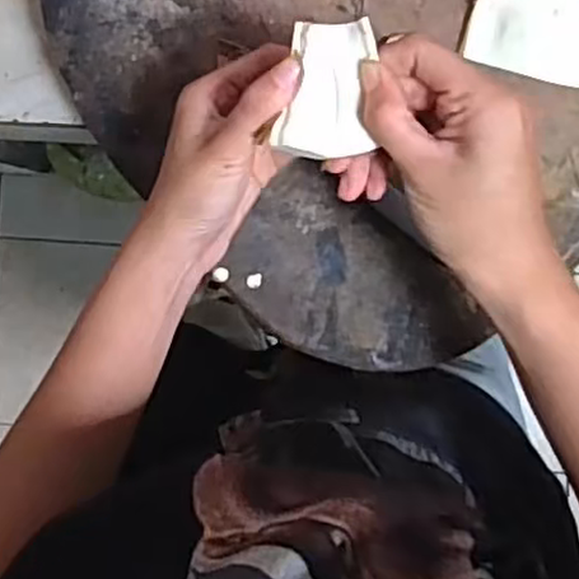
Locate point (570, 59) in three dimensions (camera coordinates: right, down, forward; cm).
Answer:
(14.8, -12.5, 45.2)

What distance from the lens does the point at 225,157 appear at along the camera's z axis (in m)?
0.345

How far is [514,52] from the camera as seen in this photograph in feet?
1.469

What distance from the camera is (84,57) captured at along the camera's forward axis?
44.0cm

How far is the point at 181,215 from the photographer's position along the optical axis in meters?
0.359

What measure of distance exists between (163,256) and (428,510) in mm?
150

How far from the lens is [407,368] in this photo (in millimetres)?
471

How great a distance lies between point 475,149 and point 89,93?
0.737 feet

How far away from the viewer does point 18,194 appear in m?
1.237

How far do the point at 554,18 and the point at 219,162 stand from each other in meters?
0.215

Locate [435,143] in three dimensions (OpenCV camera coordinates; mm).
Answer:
(56, -59, 329)

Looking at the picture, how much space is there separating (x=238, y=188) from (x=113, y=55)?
0.147m

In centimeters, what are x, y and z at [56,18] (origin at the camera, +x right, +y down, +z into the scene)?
(-13.4, -15.6, 43.8)

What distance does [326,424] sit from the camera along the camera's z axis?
0.418 meters

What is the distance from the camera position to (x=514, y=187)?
332mm

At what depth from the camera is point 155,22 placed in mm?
443
